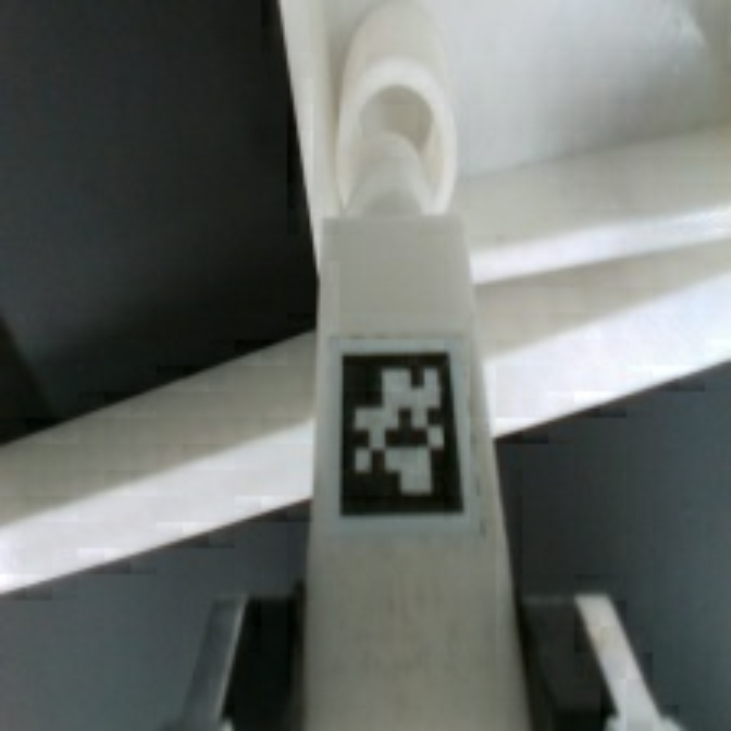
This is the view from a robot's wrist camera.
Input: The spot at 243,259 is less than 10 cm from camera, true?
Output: No.
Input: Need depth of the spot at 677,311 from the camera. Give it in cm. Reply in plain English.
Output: 15.7 cm or so.
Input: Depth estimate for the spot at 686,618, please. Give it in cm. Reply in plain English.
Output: 26.0 cm from the camera.
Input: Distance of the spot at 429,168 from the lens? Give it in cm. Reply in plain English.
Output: Its depth is about 15.1 cm.
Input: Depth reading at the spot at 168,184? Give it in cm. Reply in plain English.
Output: Close to 17.8 cm.
